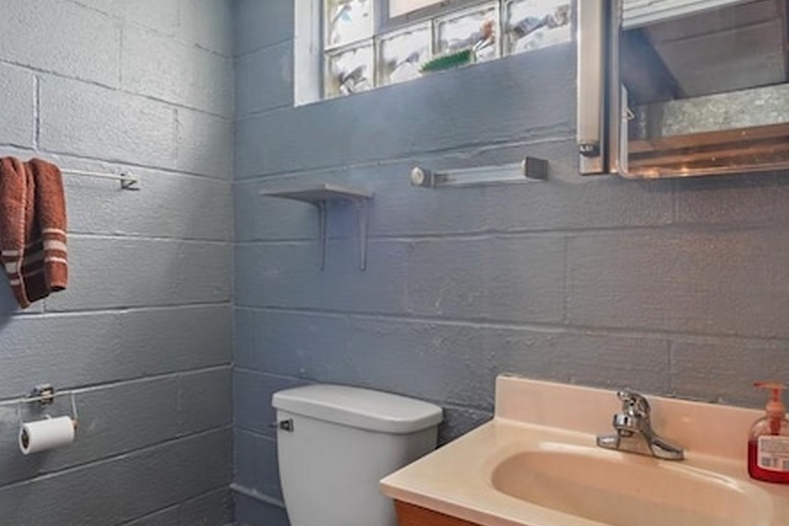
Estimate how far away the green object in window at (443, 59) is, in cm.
154.8
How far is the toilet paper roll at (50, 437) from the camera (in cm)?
148.6
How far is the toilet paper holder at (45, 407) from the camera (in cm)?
155.0
